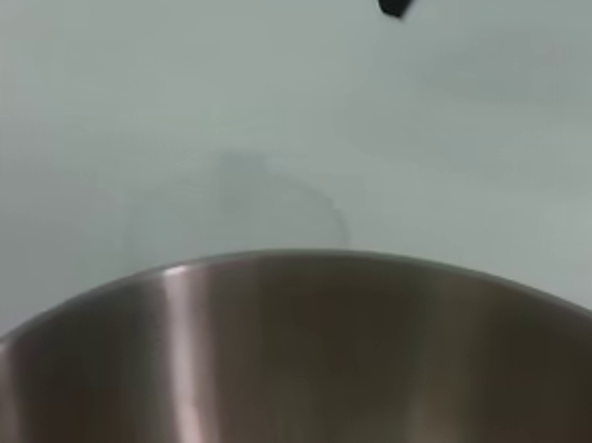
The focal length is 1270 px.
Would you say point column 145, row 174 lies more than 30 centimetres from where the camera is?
yes
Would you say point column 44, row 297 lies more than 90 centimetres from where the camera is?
no
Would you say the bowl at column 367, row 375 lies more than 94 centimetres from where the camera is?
no
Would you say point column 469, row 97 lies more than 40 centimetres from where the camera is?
yes
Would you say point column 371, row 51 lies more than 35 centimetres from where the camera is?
yes
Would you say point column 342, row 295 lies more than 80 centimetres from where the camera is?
no
